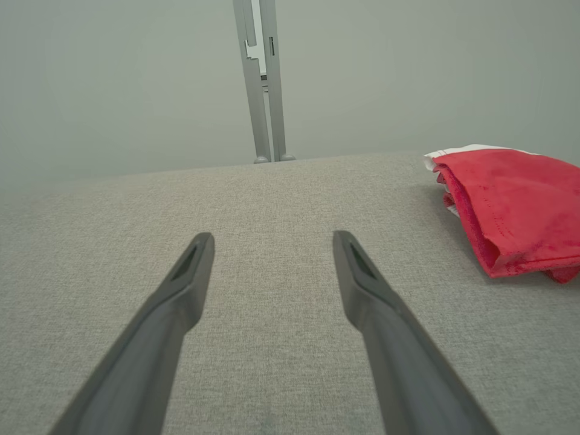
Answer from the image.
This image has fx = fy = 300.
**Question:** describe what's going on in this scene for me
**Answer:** two dark gripper fingers reach out over a plain greyish speckled surface. a folded bright red cloth with a bit of white showing sits over on the right. behind it all is a pale wall with a grey metal upright near the middle.

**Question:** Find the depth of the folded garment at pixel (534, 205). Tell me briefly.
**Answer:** Roughly 243 millimeters from the viewpoint.

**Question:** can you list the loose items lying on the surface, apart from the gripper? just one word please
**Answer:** cloth

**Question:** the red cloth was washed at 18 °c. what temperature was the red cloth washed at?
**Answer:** it was washed at 18 °c.

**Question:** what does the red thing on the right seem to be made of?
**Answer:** it looks like it's made of soft fabric.

